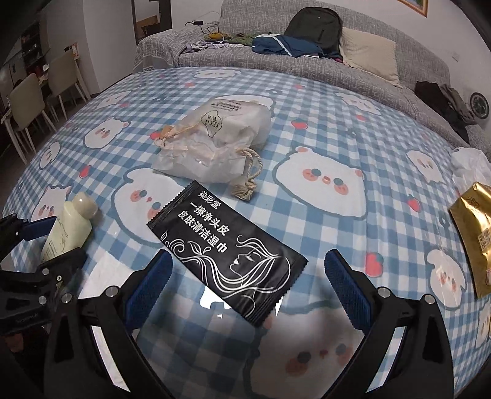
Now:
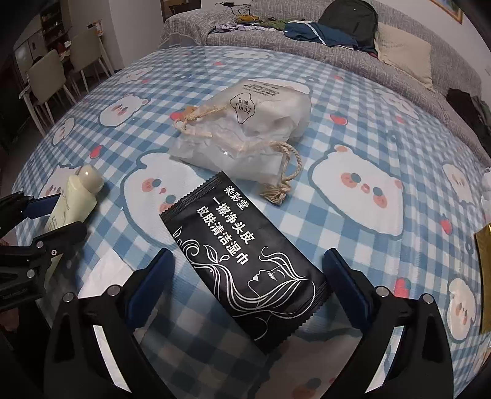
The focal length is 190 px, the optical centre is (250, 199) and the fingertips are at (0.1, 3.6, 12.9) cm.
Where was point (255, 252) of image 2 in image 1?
[232, 241]
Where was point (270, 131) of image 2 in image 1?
[235, 140]
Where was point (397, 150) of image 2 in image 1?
[357, 145]
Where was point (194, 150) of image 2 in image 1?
[174, 162]
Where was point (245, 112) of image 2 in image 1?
[214, 127]
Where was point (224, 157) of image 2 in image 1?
[199, 165]
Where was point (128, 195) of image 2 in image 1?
[118, 206]
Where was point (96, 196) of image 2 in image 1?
[90, 220]
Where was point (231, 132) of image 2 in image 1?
[203, 144]
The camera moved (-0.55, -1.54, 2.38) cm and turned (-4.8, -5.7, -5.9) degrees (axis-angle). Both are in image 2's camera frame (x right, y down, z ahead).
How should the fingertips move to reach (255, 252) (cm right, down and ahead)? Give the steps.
Match in image 1: (232, 241)
Lens distortion: small
With the camera's turn undone = (232, 241) rotated by (4.8, 5.7, 5.9) degrees = (248, 223)
Parallax in y = 223 - 252 = -29 px
Pixels from centre = 223 - 199 = 24 px
Depth = (focal length * move down - pixels from centre * move ahead) / parallax = (190 * (-1.54) - 24 * 2.38) / (-29) = (-292.6 - 57.12) / (-29) = -349.72 / (-29) = 12.1 cm
Right of the camera = (x - centre x) * depth / focal length = (255 - 250) * 12.1 / 190 = 0.3 cm
Down from the camera = (y - centre y) * depth / focal length = (252 - 199) * 12.1 / 190 = 3.4 cm
Offset = (right, down, depth) - fingertips = (0.3, 3.4, 12.1) - (0.1, 3.6, 12.9) = (0.2, -0.2, -0.8) cm
Would closing now pinch that exact spot? yes
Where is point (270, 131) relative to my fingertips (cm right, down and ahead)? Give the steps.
Match in image 1: (235, 140)
Lens distortion: small
With the camera's turn undone = (235, 140) rotated by (4.8, 5.7, 5.9) degrees = (261, 122)
Parallax in x = 261 - 270 = -9 px, too small to triangulate
Depth ~ 13.6 cm
Right of the camera ~ 1.5 cm
Down from the camera ~ -5.2 cm
Offset = (right, down, depth) - fingertips = (1.5, -5.2, 13.6) - (0.1, 3.6, 12.9) = (1.4, -8.8, 0.7) cm
Would closing now pinch that exact spot? no
